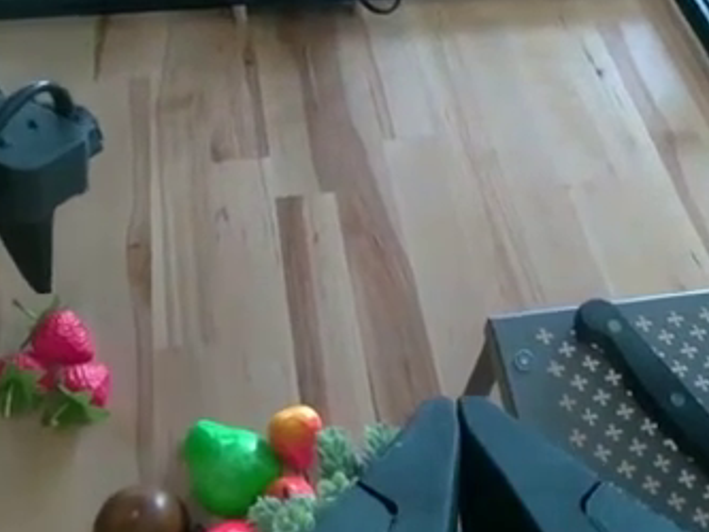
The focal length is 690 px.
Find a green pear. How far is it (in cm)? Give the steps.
Pixel: (226, 452)
Opposite edges: (194, 496), (251, 433)
Size in pixels = sqrt((251 - 194)**2 + (496 - 433)**2) = 85 px
True size ~ 4.6 cm
Depth = focal length * true size / size in pixels = 690 * 4.6 / 85 = 37.3 cm
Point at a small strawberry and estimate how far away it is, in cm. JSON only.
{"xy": [60, 345], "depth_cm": 40.3}
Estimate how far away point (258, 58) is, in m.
0.58
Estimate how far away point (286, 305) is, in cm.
45.9
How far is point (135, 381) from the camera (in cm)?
42.2
